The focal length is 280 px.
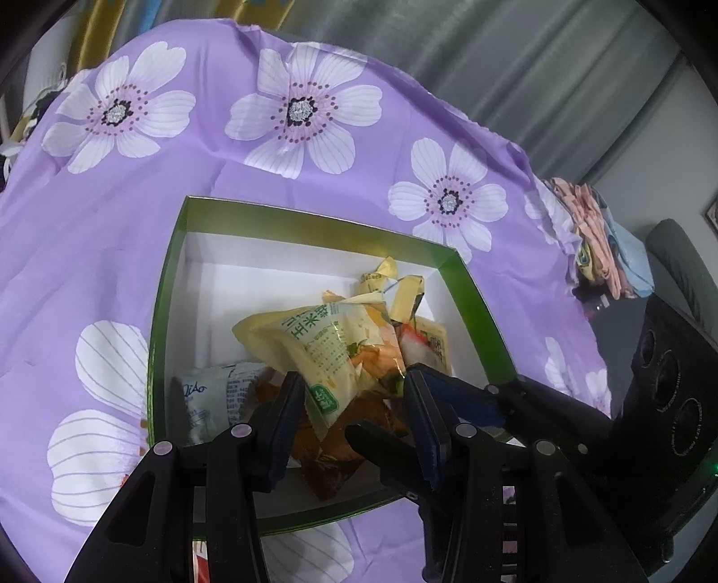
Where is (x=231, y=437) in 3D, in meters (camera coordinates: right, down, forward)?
(-0.038, 0.039, 0.070)

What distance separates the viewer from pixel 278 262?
234 mm

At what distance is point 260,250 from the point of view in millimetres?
215

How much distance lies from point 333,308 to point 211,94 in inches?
14.70

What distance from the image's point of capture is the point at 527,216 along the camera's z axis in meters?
0.470

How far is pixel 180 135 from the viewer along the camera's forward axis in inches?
11.02

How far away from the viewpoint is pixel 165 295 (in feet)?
0.404

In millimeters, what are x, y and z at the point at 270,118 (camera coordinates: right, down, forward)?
(-117, -257, 301)

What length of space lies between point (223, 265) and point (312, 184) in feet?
0.737

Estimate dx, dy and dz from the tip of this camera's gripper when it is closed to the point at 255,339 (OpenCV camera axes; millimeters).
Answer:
(-53, -17, 6)

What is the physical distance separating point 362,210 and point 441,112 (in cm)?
21.1

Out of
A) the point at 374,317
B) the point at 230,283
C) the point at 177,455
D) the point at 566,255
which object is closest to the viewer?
the point at 177,455

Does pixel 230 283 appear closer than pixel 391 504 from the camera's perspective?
No

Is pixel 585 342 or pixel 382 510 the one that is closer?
pixel 382 510

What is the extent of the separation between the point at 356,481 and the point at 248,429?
127mm

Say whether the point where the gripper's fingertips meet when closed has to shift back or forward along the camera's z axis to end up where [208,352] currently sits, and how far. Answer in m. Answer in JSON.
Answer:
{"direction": "forward", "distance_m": 0.043}

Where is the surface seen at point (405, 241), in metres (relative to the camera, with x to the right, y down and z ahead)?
(0.046, -0.061, 0.253)

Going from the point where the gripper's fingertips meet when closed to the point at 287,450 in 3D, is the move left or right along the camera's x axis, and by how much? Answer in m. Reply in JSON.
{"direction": "left", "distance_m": 0.022}

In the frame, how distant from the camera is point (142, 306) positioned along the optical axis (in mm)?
159

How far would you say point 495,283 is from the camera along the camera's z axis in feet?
1.429

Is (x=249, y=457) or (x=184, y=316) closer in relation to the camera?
(x=249, y=457)

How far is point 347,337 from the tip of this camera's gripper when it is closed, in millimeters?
20

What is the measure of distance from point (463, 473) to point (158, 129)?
1.546 ft

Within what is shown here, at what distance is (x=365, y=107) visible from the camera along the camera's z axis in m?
0.331

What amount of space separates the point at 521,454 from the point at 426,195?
44.1 cm

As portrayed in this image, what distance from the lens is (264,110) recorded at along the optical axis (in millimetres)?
290

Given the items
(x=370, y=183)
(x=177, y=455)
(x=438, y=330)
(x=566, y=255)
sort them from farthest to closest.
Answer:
1. (x=566, y=255)
2. (x=370, y=183)
3. (x=438, y=330)
4. (x=177, y=455)
